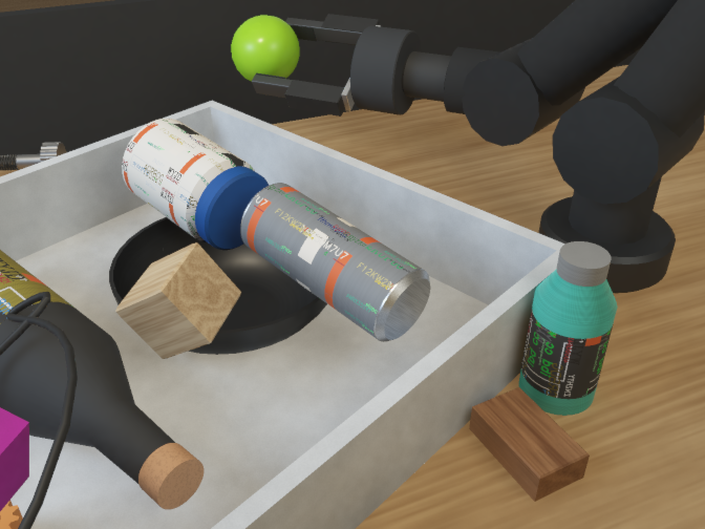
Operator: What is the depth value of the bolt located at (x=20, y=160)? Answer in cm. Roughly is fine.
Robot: 75
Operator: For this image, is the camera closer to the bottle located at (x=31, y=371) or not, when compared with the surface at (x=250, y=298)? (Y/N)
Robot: Y
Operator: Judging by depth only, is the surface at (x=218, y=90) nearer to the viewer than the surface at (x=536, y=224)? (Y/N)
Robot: N
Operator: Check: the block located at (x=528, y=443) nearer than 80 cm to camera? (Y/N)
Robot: Y
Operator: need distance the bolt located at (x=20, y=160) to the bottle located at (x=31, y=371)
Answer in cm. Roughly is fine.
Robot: 39
